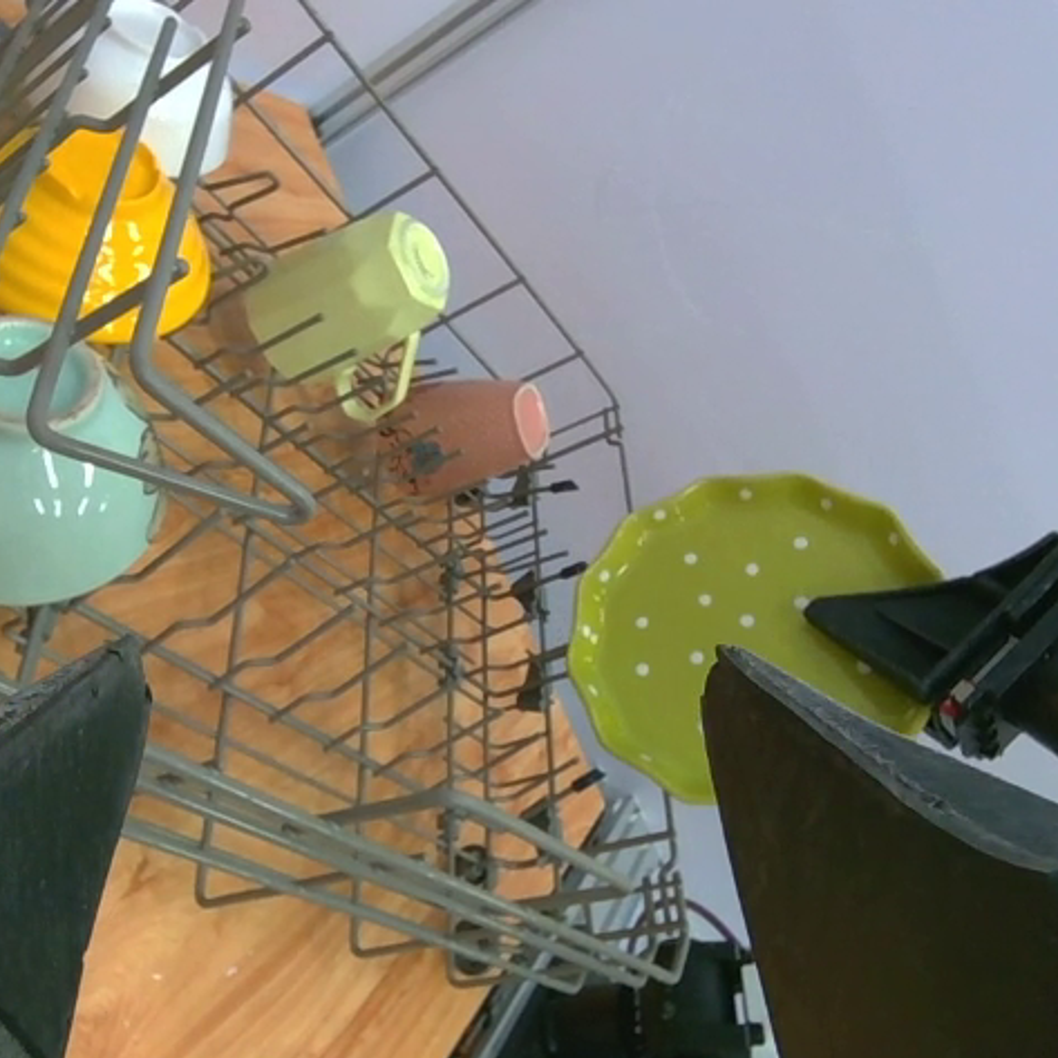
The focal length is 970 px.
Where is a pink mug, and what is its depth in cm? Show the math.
Location: (466, 430)
Opposite edges: (379, 448), (547, 420)
Size in pixels = √((547 - 379)² + (448 - 420)²) = 170 px
True size ≈ 12.2 cm
Depth = focal length · true size / size in pixels = 970 · 12.2 / 170 = 69.6 cm
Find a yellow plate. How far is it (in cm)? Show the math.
Location: (714, 564)
Opposite edges: (576, 684), (932, 565)
Size in pixels = √((932 - 576)² + (684 - 565)²) = 375 px
True size ≈ 19.4 cm
Depth = focal length · true size / size in pixels = 970 · 19.4 / 375 = 50.2 cm
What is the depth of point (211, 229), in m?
0.662
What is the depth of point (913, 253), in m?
0.766
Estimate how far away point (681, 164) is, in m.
0.825
